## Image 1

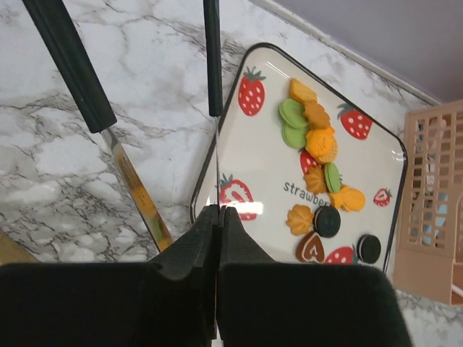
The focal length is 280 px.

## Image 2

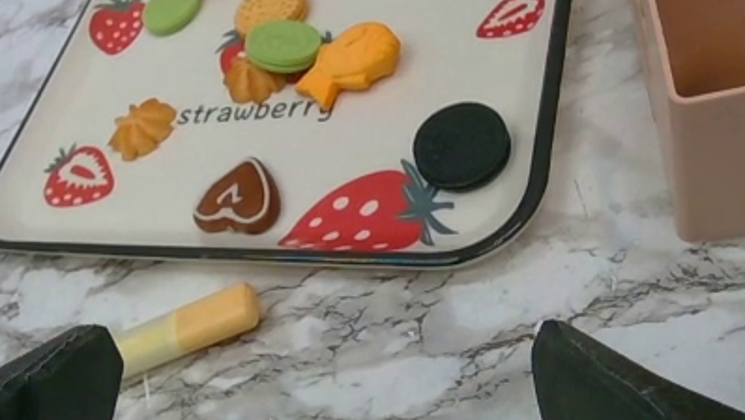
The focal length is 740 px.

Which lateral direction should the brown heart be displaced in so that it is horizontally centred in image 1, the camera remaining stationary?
left
